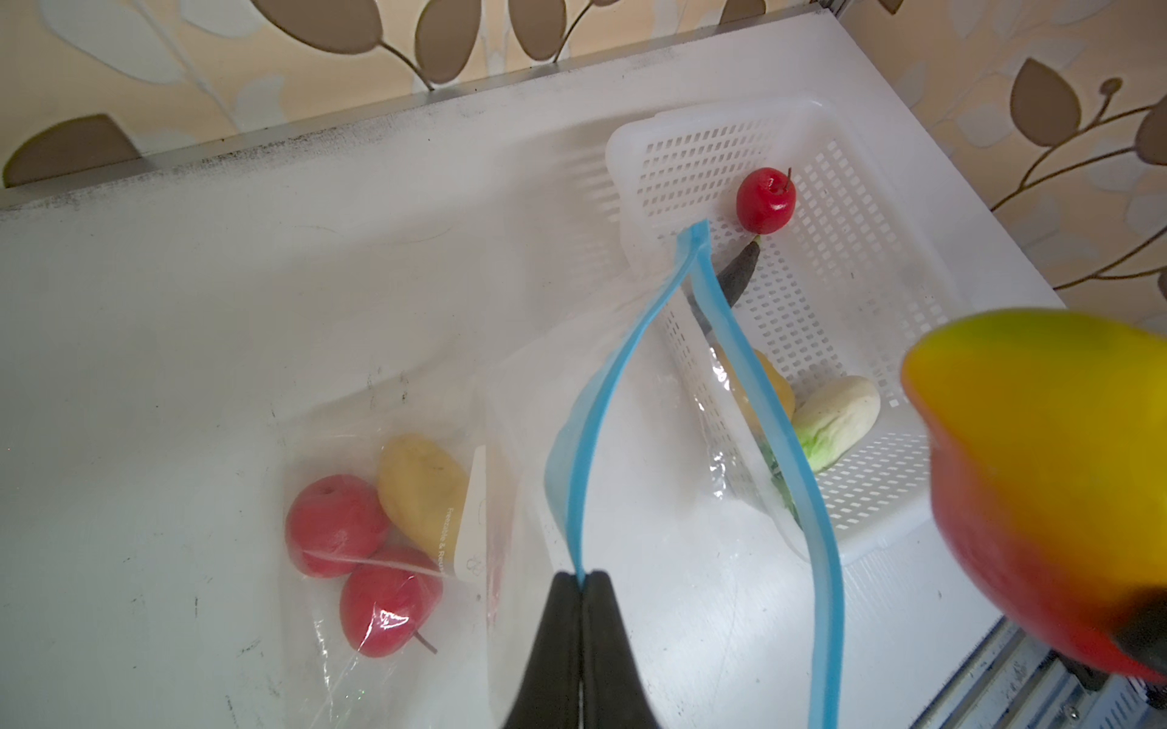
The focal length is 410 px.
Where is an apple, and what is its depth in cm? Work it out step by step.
Pixel: (338, 525)
Endpoints: (313, 482), (353, 568)
Apparent span = sqrt((353 - 313)^2 + (568 - 482)^2) = 95 px
Physical span ≈ 6.0 cm
Depth = focal length * physical span / apparent span = 410 * 6.0 / 95 = 25.9 cm
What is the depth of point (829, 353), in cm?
43.3
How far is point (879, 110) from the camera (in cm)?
58.7
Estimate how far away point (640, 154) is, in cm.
35.6
